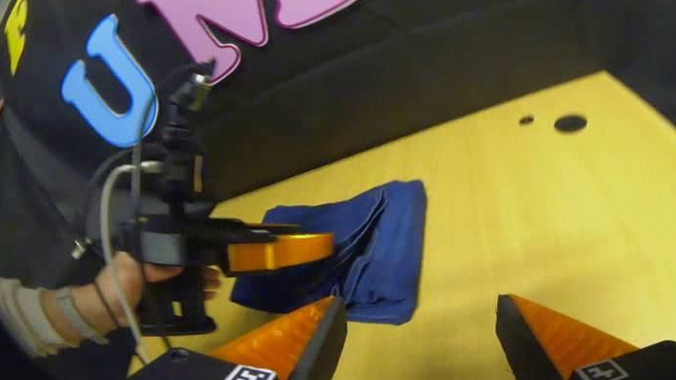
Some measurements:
Of the spot at pixel (598, 204) and the spot at pixel (502, 212), the camera is closer to the spot at pixel (598, 204).
distance from the spot at pixel (417, 8) to the spot at pixel (625, 45) is roughly 404 mm
The z-distance from the camera to the spot at pixel (625, 45) is 321 mm.
The camera sees the spot at pixel (413, 239) at a depth of 397 mm.
Of the spot at pixel (417, 8) and the spot at pixel (554, 225), the one sitting further away is the spot at pixel (417, 8).
In this image, the depth of the spot at pixel (164, 268) is roughly 235 mm.
